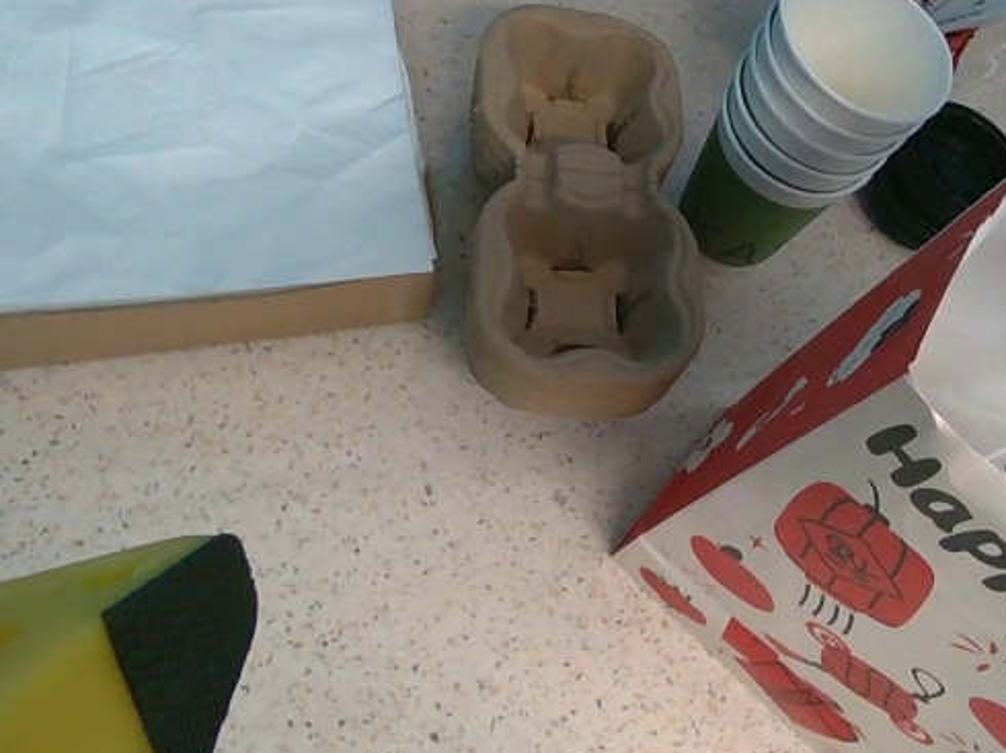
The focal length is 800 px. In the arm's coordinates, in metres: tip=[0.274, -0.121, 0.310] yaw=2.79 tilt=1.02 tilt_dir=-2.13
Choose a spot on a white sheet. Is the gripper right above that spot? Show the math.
White sheet: pixel (194, 115)
Where the gripper would land: (423, 693)
Gap right in the image ~ -0.141 m
Gap up in the image ~ 0.236 m
Image right, in the arm's axes = (cos(yaw), sin(yaw)) = (cos(2.79), sin(2.79)) = (-0.939, 0.344)
Image up, in the arm's axes = (-sin(yaw), cos(yaw)) = (-0.344, -0.939)
Move = gap right * image right + gap up * image up = -0.141 * (-0.939, 0.344) + 0.236 * (-0.344, -0.939) = (0.051, -0.270) m
New position = tip + move = (0.274, -0.121) + (0.051, -0.270) = (0.325, -0.391) m
Distance to move = sqrt(0.051**2 + (-0.270)**2) = 0.275 m
Lined up (within 0.02 m)? 0.275 >= 0.02, so no
